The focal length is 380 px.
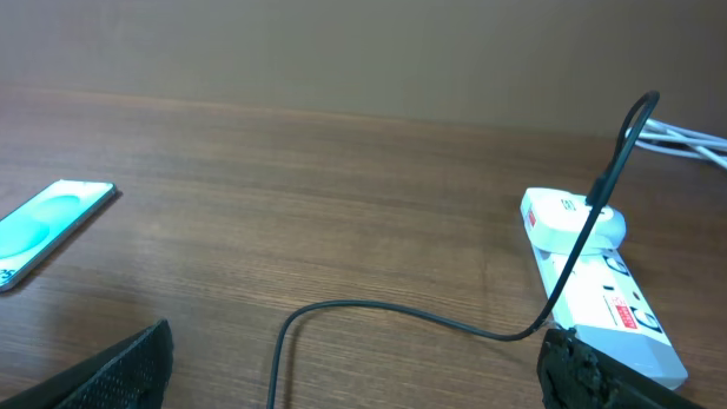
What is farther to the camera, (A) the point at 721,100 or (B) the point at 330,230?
(A) the point at 721,100

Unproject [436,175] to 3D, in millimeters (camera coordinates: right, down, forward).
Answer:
(86, -35, 454)

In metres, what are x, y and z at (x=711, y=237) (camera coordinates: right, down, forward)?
(0.342, 0.033, 0.379)

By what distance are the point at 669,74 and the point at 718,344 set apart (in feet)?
1.30

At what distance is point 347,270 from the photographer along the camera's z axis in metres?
0.32

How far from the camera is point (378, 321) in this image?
277 millimetres

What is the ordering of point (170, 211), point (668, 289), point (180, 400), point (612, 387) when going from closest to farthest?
point (612, 387) → point (180, 400) → point (668, 289) → point (170, 211)

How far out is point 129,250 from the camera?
1.065 ft

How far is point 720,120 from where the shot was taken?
0.54m

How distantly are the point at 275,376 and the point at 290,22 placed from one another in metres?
0.47

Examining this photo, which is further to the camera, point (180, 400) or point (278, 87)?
point (278, 87)

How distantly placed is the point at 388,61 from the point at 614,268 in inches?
15.36

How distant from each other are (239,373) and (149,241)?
16.6cm

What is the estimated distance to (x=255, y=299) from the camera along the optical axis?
0.29m

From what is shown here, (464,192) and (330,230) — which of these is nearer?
(330,230)

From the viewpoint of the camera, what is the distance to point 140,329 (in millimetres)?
261

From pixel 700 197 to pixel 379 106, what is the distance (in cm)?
41.5

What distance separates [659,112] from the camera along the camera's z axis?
0.55 m

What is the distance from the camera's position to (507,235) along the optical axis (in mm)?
367

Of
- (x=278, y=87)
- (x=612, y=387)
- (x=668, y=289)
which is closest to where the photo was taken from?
(x=612, y=387)

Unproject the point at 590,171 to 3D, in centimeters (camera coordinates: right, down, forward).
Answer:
(28.4, -4.1, 47.9)

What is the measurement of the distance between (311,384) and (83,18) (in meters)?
0.64

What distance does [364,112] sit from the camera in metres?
0.59
